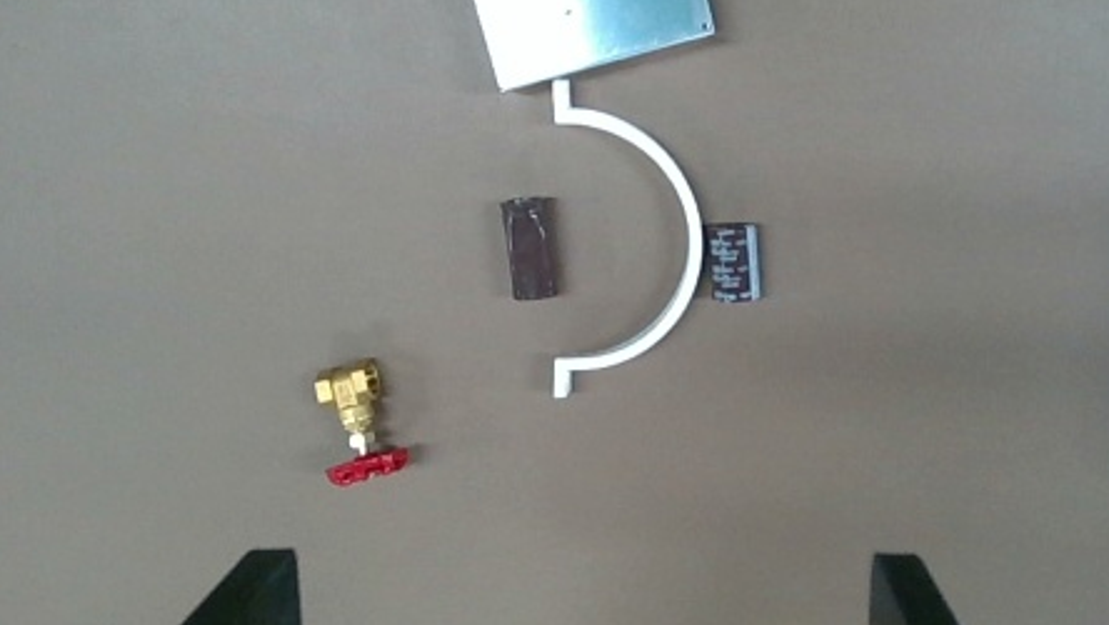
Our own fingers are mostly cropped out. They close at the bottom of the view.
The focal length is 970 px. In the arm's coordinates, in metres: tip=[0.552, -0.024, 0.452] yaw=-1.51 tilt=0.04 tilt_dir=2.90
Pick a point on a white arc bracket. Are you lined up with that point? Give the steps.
White arc bracket: at (693, 241)
Going straight down, the gripper lands at: (637, 250)
Gap right in the image ≈ 0.036 m
Gap up in the image ≈ 0.009 m
Image right, in the arm's axes = (cos(yaw), sin(yaw)) = (cos(-1.51), sin(-1.51)) = (0.061, -0.998)
Image up, in the arm's axes = (-sin(yaw), cos(yaw)) = (0.998, 0.061)
Move = gap right × image right + gap up × image up = 0.036 × (0.061, -0.998) + 0.009 × (0.998, 0.061) = (0.011, -0.035) m
Goal = tip + move = (0.552, -0.024) + (0.011, -0.035) = (0.563, -0.059) m
Length of the move = √(0.011² + (-0.035)²) = 0.037 m
Lined up (within 0.02 m)? 0.037 ≥ 0.02, so no
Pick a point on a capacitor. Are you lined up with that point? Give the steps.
Capacitor: at (735, 263)
Going straight down, the gripper lands at: (637, 250)
Gap right in the image ≈ 0.062 m
Gap up in the image ≈ -0.006 m
Image right, in the arm's axes = (cos(yaw), sin(yaw)) = (cos(-1.51), sin(-1.51)) = (0.061, -0.998)
Image up, in the arm's axes = (-sin(yaw), cos(yaw)) = (0.998, 0.061)
Move = gap right × image right + gap up × image up = 0.062 × (0.061, -0.998) + (-0.006) × (0.998, 0.061) = (-0.002, -0.062) m
Goal = tip + move = (0.552, -0.024) + (-0.002, -0.062) = (0.550, -0.086) m
Length of the move = √((-0.002)² + (-0.062)²) = 0.062 m
Lined up (within 0.02 m)? 0.062 ≥ 0.02, so no
